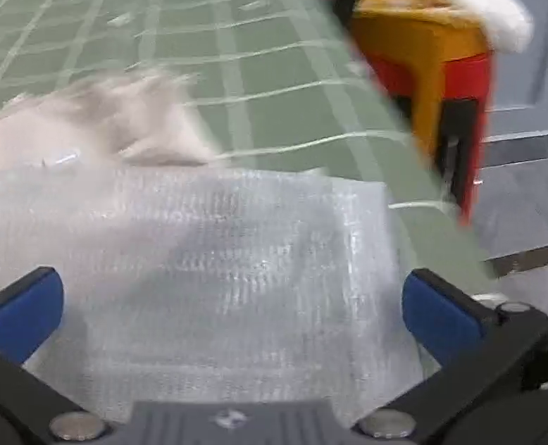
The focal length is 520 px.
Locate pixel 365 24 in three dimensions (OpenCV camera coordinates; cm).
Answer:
(14.4, -29.8, 76.1)

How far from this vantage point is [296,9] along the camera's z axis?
34.4 cm

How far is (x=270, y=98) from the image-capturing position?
258 millimetres

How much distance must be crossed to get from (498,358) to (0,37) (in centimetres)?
38.1

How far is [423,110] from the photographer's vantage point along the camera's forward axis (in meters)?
0.813

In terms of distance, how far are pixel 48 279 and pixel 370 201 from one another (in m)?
0.091

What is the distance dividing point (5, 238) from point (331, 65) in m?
0.203

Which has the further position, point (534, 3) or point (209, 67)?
point (534, 3)

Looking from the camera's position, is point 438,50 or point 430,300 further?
point 438,50

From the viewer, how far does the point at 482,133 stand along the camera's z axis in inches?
35.69

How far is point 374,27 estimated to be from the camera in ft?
2.484

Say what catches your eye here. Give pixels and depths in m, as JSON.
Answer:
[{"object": "green checked tablecloth", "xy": [129, 4], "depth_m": 0.365}, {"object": "orange stool", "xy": [425, 67], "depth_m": 0.768}]

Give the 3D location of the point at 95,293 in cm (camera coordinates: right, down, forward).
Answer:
(-4.8, 2.0, 13.6)

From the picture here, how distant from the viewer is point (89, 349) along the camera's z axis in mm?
131

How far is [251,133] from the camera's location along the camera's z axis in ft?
0.778

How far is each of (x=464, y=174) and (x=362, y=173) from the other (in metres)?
0.802

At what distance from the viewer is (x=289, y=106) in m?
0.253

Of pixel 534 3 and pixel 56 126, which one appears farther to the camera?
pixel 534 3
